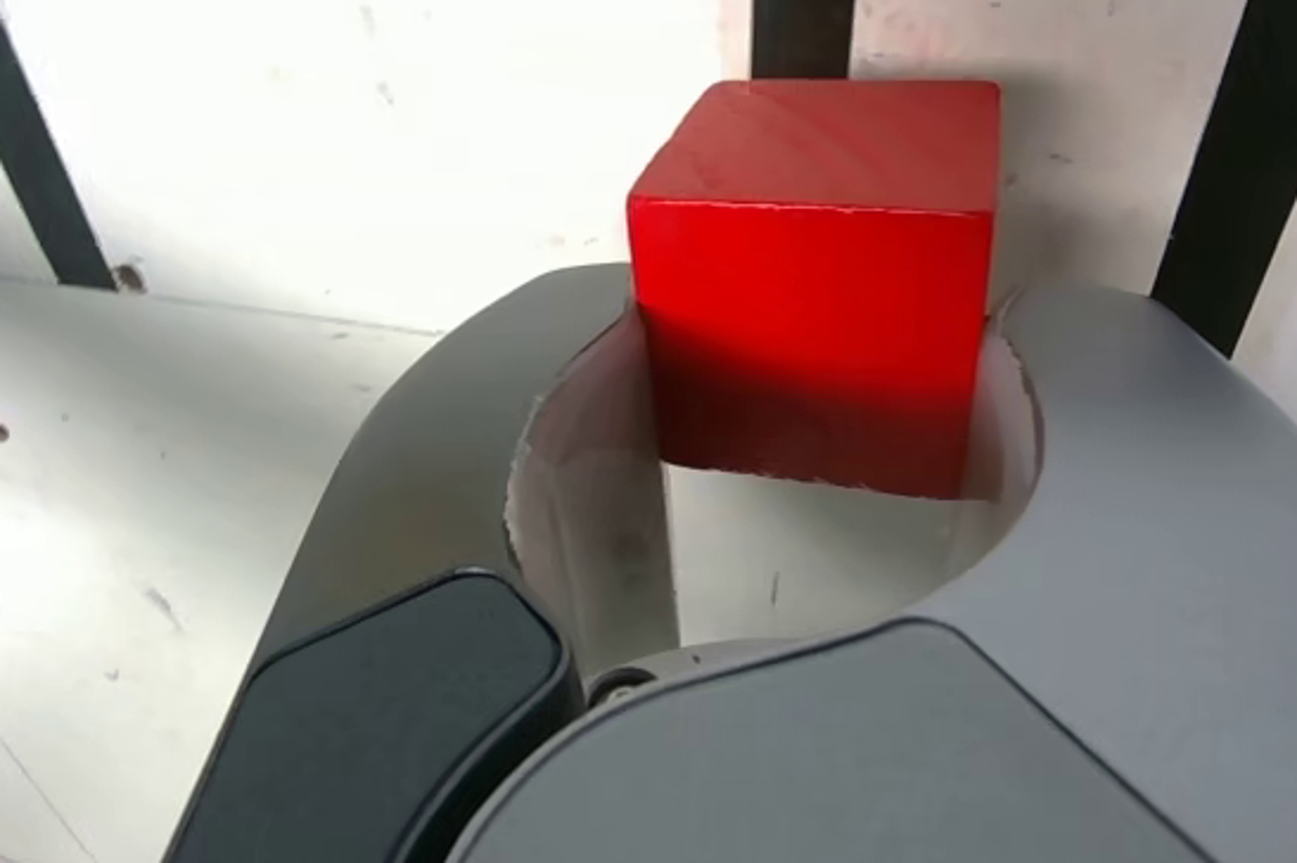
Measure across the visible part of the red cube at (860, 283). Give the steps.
Actual size ~ 4.0 cm
Edge pixels: (633, 267), (986, 292)
Apparent size = sqrt((986 - 633)**2 + (292 - 267)**2) = 354 px
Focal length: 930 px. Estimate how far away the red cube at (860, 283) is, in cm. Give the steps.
Distance = focal length * actual size / apparent size = 930 * 4.0 / 354 = 10.5 cm
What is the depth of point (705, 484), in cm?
23.6
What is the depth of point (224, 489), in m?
0.288
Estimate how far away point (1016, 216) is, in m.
0.175
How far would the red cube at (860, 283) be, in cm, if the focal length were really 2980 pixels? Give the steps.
Distance = focal length * actual size / apparent size = 2980 * 4.0 / 354 = 33.7 cm
